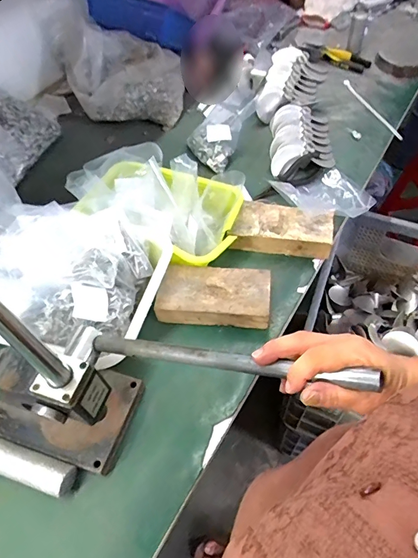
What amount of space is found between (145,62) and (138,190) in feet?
1.277

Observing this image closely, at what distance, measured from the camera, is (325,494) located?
223 millimetres

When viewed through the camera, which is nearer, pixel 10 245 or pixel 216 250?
pixel 10 245

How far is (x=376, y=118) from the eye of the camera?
911mm

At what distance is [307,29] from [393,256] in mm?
685

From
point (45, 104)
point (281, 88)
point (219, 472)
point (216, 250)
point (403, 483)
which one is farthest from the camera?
point (219, 472)

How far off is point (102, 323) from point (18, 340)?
23.7 centimetres

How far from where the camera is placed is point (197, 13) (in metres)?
1.197

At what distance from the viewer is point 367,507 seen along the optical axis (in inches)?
7.68

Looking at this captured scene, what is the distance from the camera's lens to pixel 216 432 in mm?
554

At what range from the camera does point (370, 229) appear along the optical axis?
1.054m

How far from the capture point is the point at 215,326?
637mm

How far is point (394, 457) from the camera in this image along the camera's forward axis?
0.717ft

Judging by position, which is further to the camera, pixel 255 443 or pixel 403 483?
pixel 255 443

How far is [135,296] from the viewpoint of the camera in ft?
2.084

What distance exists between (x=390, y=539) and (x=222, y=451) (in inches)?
44.48

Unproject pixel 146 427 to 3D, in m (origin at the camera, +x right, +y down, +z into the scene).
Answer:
(-0.088, 0.212, 0.565)

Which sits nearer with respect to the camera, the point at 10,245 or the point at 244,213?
the point at 10,245

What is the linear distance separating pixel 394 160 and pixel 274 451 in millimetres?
1391

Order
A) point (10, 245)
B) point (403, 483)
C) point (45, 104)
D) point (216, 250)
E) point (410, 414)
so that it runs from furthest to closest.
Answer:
point (45, 104), point (216, 250), point (10, 245), point (410, 414), point (403, 483)

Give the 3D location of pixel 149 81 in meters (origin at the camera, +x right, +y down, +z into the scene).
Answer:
(-0.132, -0.436, 0.898)

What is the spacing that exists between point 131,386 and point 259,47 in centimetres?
94.3

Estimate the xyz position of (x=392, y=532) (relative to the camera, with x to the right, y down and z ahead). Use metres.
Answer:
(0.085, 0.118, 0.180)
